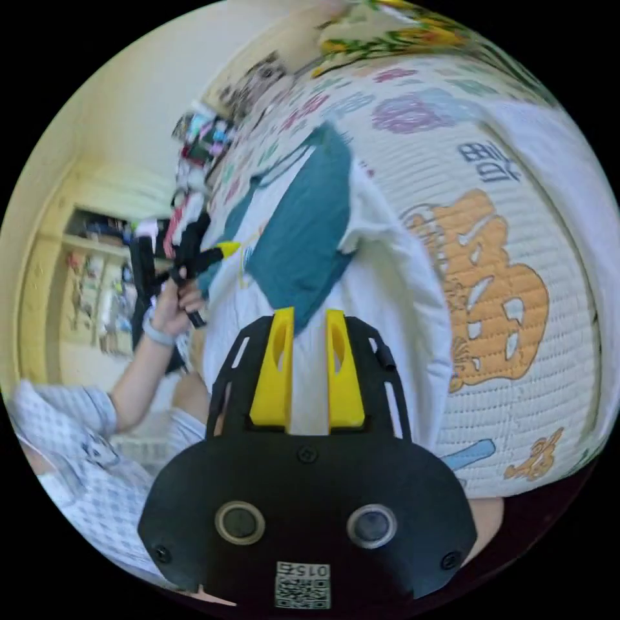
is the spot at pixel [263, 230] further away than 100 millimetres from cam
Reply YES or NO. YES
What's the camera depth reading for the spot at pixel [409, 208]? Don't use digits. one hundred fifty-three millimetres
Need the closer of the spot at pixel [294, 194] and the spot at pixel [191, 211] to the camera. the spot at pixel [294, 194]
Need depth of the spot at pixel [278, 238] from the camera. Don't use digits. two hundred seventy-five millimetres
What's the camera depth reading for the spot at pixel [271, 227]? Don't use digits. two hundred ninety-four millimetres
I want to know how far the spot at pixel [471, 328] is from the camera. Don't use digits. one hundred eleven millimetres
